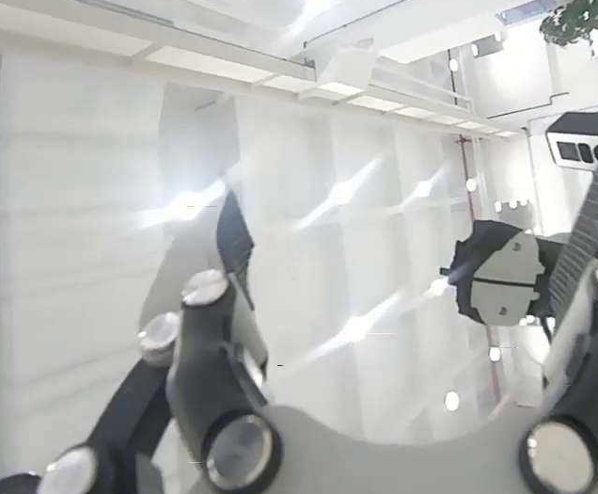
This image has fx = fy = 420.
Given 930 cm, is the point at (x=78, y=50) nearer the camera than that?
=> yes
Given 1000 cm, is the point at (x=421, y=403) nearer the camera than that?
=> yes
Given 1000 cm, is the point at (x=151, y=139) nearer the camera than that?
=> yes
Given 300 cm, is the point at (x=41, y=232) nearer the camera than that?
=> no
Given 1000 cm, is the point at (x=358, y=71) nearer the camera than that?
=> yes
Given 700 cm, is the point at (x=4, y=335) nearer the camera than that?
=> yes
